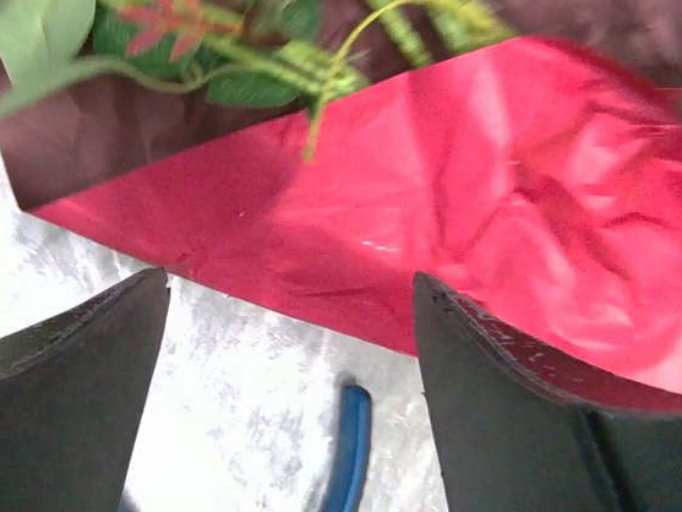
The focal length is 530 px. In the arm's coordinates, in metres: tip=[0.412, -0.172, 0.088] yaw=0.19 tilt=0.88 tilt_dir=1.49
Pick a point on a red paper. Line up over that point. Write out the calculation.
Red paper: at (511, 174)
Where the gripper would land: (245, 258)
Gap right in the picture ≈ 0.110 m
Gap up in the picture ≈ 0.035 m
Picture right, in the arm's axes = (cos(yaw), sin(yaw)) = (cos(0.19), sin(0.19)) = (0.982, 0.189)
Picture up, in the arm's axes = (-sin(yaw), cos(yaw)) = (-0.189, 0.982)
Move = gap right × picture right + gap up × picture up = 0.110 × (0.982, 0.189) + 0.035 × (-0.189, 0.982) = (0.101, 0.055) m
Goal = tip + move = (0.412, -0.172) + (0.101, 0.055) = (0.513, -0.117) m
Length of the move = √(0.101² + 0.055²) = 0.115 m
Already lined up (within 0.02 m)? 0.115 ≥ 0.02, so no
